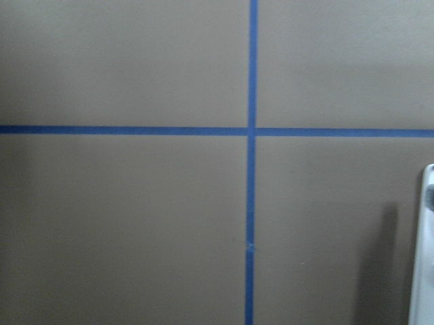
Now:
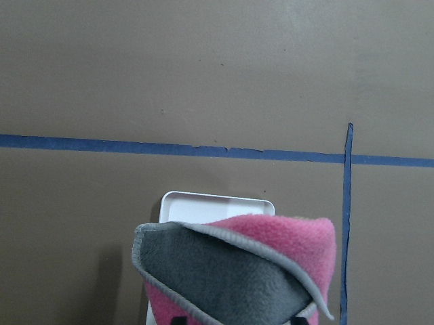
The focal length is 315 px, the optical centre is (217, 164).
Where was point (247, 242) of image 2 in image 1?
out of view
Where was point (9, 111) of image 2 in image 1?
[326, 112]
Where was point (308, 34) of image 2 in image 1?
out of view
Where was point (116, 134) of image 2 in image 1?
[392, 124]
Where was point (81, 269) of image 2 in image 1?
[372, 217]
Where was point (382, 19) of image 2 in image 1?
out of view
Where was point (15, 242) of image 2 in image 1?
[332, 197]
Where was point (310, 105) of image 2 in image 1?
out of view
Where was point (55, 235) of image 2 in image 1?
[355, 194]
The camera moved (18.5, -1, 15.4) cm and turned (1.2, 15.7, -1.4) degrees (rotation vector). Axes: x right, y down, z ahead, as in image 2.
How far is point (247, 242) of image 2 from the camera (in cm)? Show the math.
In image 1: out of view, so can't triangulate
Depth: about 15.7 cm
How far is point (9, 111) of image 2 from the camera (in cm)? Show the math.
In image 1: (326, 112)
Lens distortion: small
Without the rotation = (326, 112) rotated by (-1.2, -15.7, 1.4) degrees = (237, 123)
Shift in x = 237 - 9 = 228 px
Pixels from centre = 237 - 217 = 20 px
Depth = (focal length * move right - pixels from centre * move ahead) / shift = (315 * 18.5 - 20 * 15.4) / 228 = (5827.5 - 308) / 228 = 5519.5 / 228 = 24.2 cm
